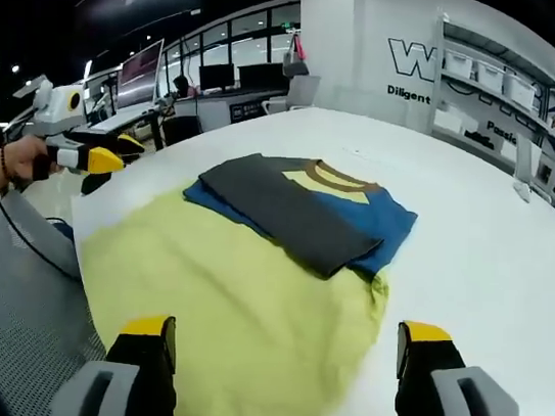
Give the range difference of the point at x=365, y=51 relative to the template near x=290, y=214. Reply in plain English.
Just about 1.657 m.

At what distance from the camera does the point at x=315, y=326 appear? Reply in plain English.
Roughly 0.153 m.

What's the distance from my viewpoint to the point at x=162, y=258? Reply in plain English.
Somewhere near 0.220 m.

Measure how far the point at x=315, y=326 and the template near x=290, y=214 are from each other. Reply in plain English.
I get 0.150 m.

Depth estimate for the point at x=408, y=276, please. Reply in plain English.
It's 0.192 m away.

Please report the distance between the lens and the point at x=151, y=336. Reply in plain English.
0.071 m from the camera.

